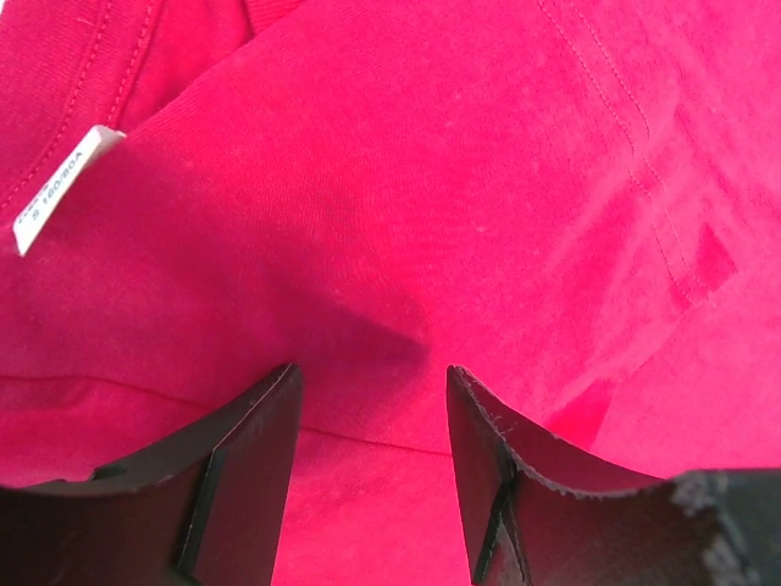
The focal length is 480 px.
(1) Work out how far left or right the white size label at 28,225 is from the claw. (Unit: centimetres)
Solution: For the white size label at 28,225: 7.8 cm to the left.
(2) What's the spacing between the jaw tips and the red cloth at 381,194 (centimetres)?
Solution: Roughly 5.5 cm.
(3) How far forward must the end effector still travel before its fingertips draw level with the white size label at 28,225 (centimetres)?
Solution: 0.5 cm along the approach axis.
